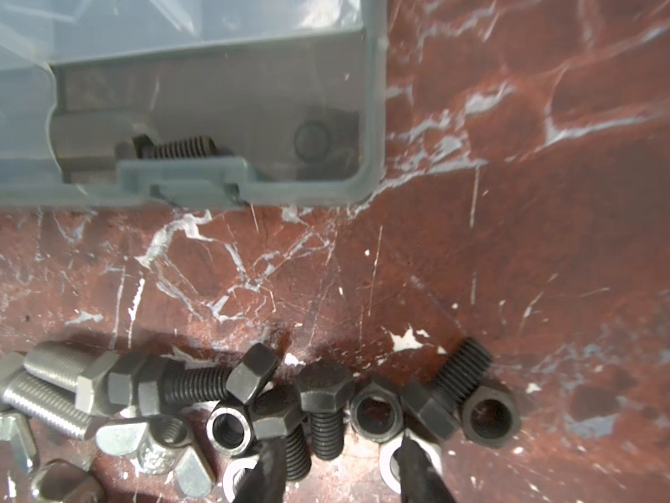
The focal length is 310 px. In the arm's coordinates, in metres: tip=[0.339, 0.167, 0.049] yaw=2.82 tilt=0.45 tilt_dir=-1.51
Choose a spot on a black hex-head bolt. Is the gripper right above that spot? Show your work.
Black hex-head bolt: pixel (324, 413)
Where the gripper would land: (348, 409)
Offset right in the picture ~ -0.009 m
Offset up in the picture ~ 0.000 m
Picture right, in the arm's axes = (cos(yaw), sin(yaw)) = (cos(2.82), sin(2.82)) = (-0.949, 0.316)
Picture up, in the arm's axes = (-sin(yaw), cos(yaw)) = (-0.316, -0.949)
Move = offset right * picture right + offset up * picture up = -0.009 * (-0.949, 0.316) + 0.000 * (-0.316, -0.949) = (0.009, -0.003) m
New position = tip + move = (0.339, 0.167) + (0.009, -0.003) = (0.348, 0.164) m
Length of the move = sqrt(0.009**2 + (-0.003)**2) = 0.009 m
Lined up (within 0.02 m)? 0.009 < 0.02, so yes
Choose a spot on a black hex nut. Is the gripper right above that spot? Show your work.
Black hex nut: pixel (376, 413)
Where the gripper would land: (348, 409)
Offset right in the picture ~ 0.010 m
Offset up in the picture ~ -0.003 m
Picture right, in the arm's axes = (cos(yaw), sin(yaw)) = (cos(2.82), sin(2.82)) = (-0.949, 0.316)
Picture up, in the arm's axes = (-sin(yaw), cos(yaw)) = (-0.316, -0.949)
Move = offset right * picture right + offset up * picture up = 0.010 * (-0.949, 0.316) + (-0.003) * (-0.316, -0.949) = (-0.009, 0.006) m
New position = tip + move = (0.339, 0.167) + (-0.009, 0.006) = (0.330, 0.173) m
Length of the move = sqrt((-0.009)**2 + 0.006**2) = 0.011 m
Lined up (within 0.02 m)? 0.011 < 0.02, so yes
